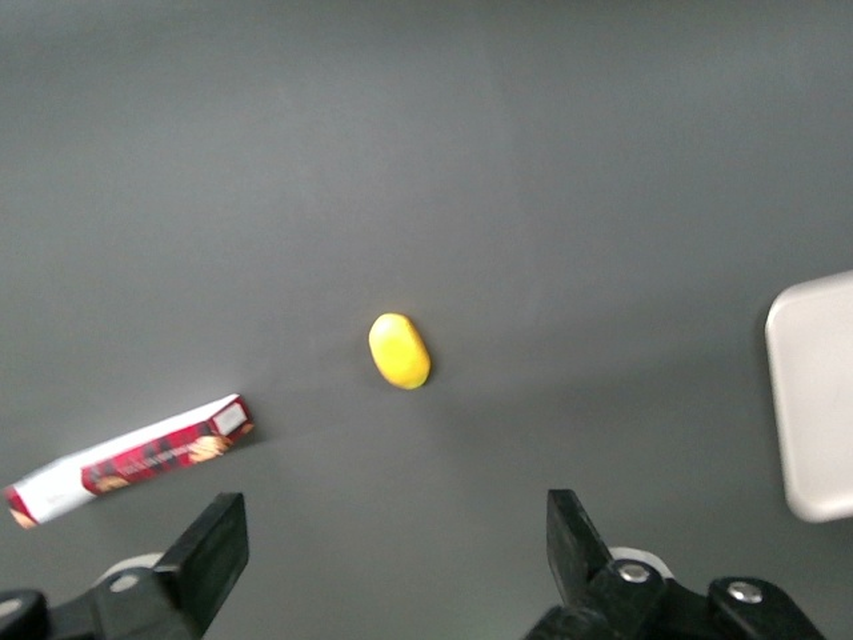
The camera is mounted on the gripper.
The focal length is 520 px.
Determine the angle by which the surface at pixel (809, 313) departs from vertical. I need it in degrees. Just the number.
89
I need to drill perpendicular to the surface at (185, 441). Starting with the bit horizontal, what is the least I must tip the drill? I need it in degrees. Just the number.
88
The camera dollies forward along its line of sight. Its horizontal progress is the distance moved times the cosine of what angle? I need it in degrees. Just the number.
79
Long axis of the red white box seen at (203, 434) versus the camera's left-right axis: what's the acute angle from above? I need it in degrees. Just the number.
23
